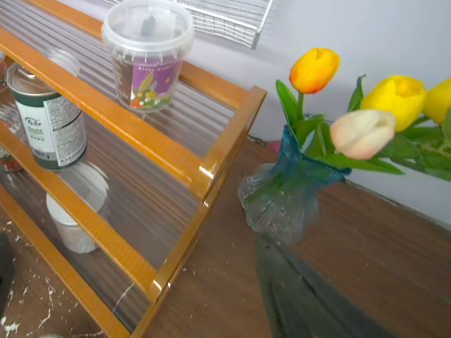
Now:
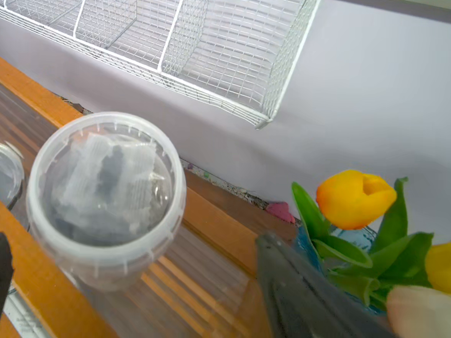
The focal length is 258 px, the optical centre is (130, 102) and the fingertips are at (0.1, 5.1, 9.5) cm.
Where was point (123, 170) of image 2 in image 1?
[155, 27]
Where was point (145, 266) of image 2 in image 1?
[172, 67]
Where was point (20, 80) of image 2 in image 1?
[69, 11]
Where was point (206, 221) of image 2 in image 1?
[208, 80]
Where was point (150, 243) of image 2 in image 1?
[176, 43]
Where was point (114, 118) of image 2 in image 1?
[148, 2]
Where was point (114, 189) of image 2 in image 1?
[151, 34]
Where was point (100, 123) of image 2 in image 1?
[140, 5]
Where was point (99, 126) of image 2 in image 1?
[139, 8]
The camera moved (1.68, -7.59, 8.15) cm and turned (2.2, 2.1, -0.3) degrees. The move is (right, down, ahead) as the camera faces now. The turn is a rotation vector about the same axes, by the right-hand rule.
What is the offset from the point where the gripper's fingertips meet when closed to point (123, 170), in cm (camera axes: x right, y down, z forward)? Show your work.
Match in image 1: (155, 27)
Lens distortion: small, but non-square pixels can throw off triangulation
Estimated depth ≈ 11.3 cm
Right of the camera ≈ -0.3 cm
Down from the camera ≈ 2.8 cm
Offset = (right, down, depth) − fingertips = (-0.3, 2.8, 11.3) − (0.1, 5.1, 9.5) = (-0.4, -2.3, 1.8) cm
Between the fingers? no
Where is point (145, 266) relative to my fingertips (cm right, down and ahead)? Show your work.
Match in image 1: (172, 67)
Lens distortion: small
Without the rotation = (172, 67) rotated by (-2.2, -2.1, 0.3) degrees = (162, 77)
Shift in y = 77 − 266 = -189 px
Pixels from centre = 77 − 102 = -25 px
Depth = (focal length × move down − pixels from centre × move ahead) / shift = (258 × (-7.59) − (-25) × 8.15) / (-189) = (-1958.22 − (-203.75)) / (-189) = -1754.47 / (-189) = 9.3 cm
Right of the camera ≈ 0.5 cm
Down from the camera ≈ 5.5 cm
Offset = (right, down, depth) − fingertips = (0.5, 5.5, 9.3) − (0.1, 5.1, 9.5) = (0.4, 0.4, -0.2) cm
Between the fingers? yes
